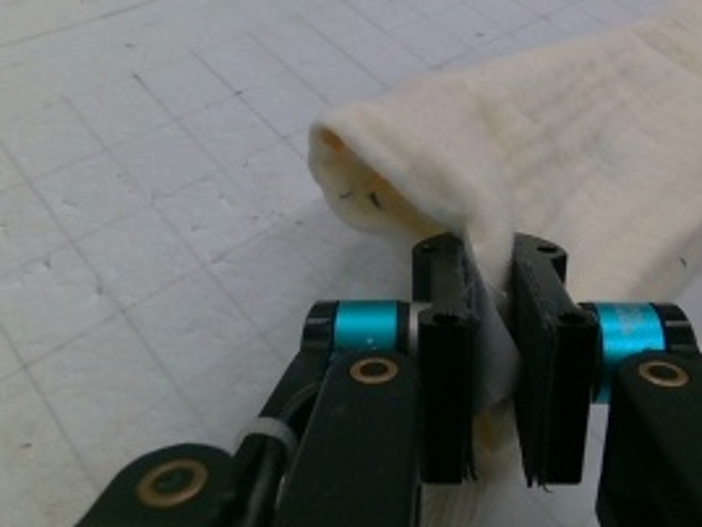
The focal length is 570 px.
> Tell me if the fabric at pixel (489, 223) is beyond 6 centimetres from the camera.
Yes.
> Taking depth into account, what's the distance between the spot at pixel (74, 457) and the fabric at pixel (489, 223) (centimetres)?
Best guess: 9.0 centimetres.
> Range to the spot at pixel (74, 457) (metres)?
About 0.114 metres from the camera.
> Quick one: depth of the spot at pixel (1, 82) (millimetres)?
175 millimetres.
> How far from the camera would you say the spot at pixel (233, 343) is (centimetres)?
I'd estimate 12.8 centimetres.
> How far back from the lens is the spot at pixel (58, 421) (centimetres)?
It's 11.8 centimetres away.
